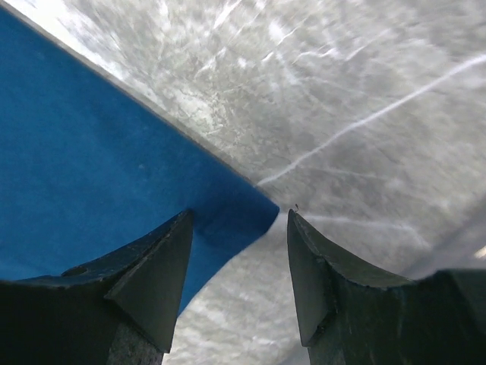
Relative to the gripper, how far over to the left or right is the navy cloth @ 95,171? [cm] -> 7.2cm left.
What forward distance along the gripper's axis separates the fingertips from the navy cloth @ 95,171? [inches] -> 0.7in.
